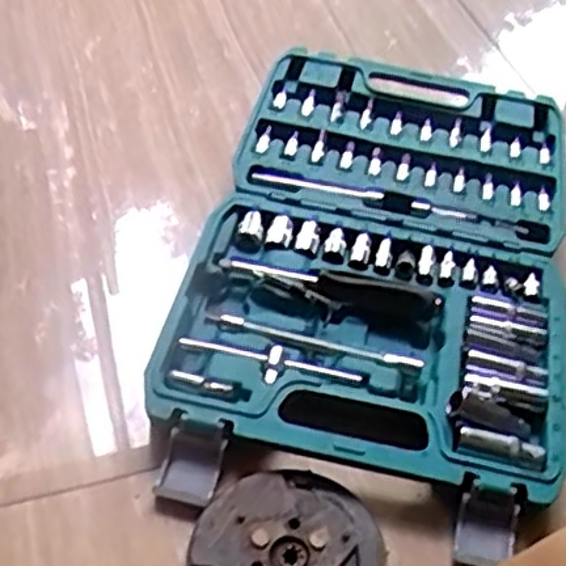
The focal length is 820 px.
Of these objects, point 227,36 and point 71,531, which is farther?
point 227,36

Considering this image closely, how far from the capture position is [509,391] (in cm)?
47.7

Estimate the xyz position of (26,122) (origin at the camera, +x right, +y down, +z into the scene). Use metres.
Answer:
(-0.201, -0.126, 0.658)

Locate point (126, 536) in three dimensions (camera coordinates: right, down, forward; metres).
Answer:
(-0.083, 0.134, 0.434)

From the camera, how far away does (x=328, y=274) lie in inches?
21.02

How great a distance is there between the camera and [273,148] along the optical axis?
60.9 centimetres

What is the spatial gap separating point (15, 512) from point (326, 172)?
12.24 inches

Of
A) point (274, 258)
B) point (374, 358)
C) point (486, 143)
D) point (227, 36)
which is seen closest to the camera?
point (374, 358)

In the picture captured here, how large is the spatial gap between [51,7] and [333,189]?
0.351 metres

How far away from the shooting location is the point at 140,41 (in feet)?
2.395

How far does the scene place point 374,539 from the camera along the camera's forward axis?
42.9 centimetres

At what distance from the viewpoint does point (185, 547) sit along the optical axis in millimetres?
431

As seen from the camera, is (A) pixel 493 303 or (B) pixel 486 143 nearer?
(A) pixel 493 303

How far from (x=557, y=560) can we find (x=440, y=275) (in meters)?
0.196

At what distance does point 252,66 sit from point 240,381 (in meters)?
0.336

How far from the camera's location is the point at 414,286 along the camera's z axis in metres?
0.535

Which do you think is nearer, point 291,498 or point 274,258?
point 291,498

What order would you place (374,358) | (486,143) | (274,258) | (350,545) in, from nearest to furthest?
(350,545) < (374,358) < (274,258) < (486,143)

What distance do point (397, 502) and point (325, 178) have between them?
24.3 cm

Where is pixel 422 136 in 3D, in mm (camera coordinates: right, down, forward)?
(109, -114, 633)

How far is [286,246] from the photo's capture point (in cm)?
54.9

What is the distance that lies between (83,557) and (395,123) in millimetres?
387
